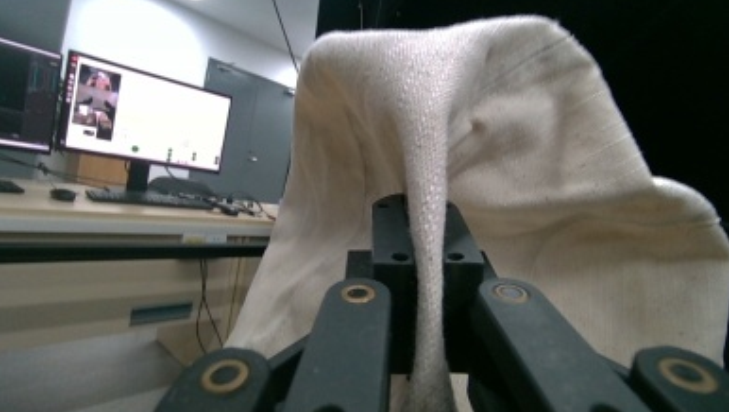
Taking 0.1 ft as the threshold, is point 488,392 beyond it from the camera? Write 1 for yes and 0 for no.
1
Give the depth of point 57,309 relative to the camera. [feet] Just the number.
4.1
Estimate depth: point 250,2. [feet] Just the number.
14.6
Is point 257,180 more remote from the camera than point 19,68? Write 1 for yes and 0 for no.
1
